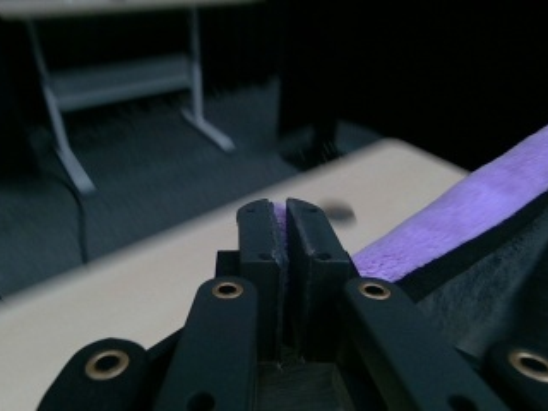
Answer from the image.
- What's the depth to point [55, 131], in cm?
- 178.6cm.
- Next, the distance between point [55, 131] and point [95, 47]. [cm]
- 53.5cm.
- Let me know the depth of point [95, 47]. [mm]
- 1956mm.
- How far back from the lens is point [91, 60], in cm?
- 198.0cm.
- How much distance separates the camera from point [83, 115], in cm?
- 232.1cm.
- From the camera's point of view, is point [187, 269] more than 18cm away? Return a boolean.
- True
